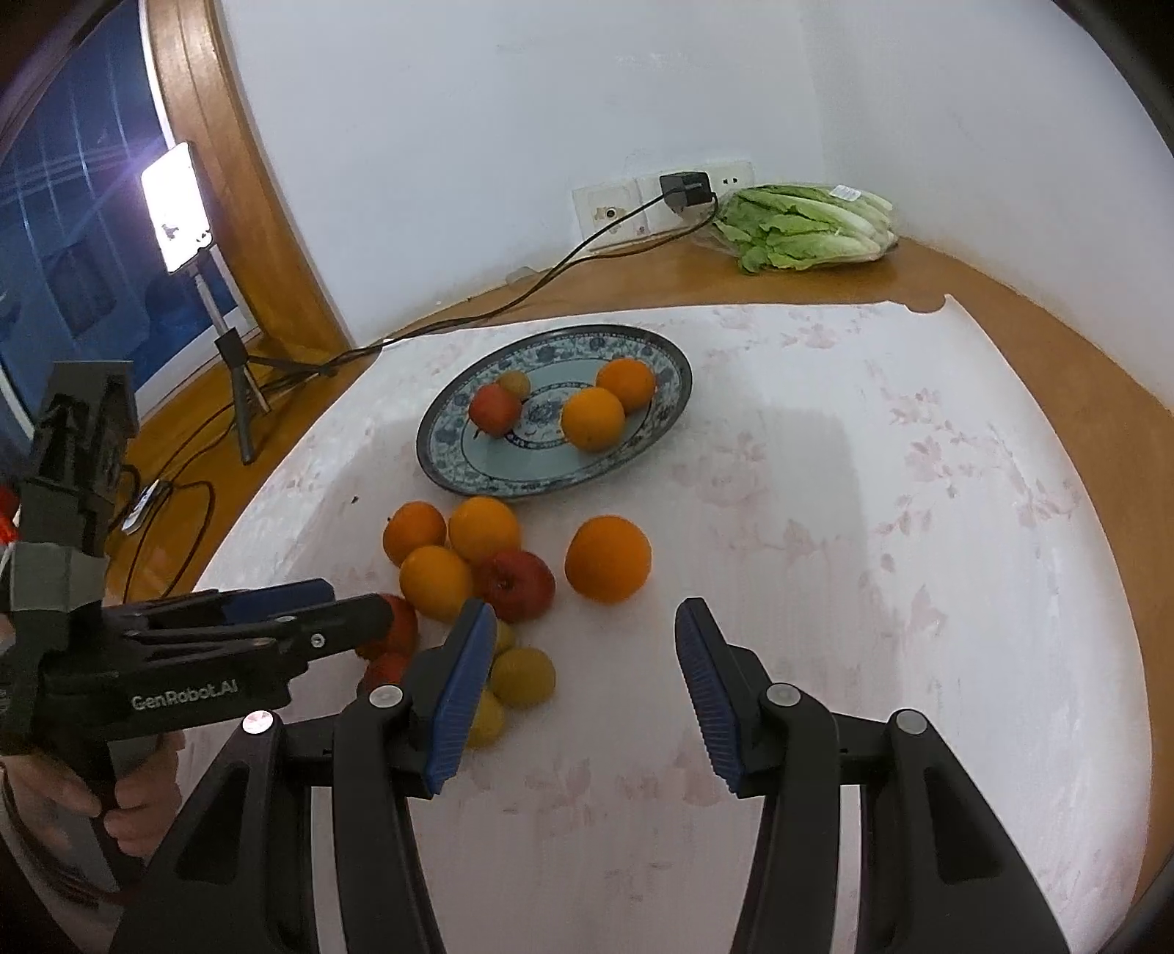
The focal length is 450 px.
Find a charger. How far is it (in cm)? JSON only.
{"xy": [687, 190], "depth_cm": 44.0}
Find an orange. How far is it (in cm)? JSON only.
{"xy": [609, 555], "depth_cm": 17.0}
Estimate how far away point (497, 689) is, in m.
0.155
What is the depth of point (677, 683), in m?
0.156
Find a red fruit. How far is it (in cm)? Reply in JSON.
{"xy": [511, 581], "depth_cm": 17.4}
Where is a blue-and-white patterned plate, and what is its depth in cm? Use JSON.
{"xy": [532, 461], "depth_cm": 25.4}
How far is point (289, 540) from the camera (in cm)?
26.9
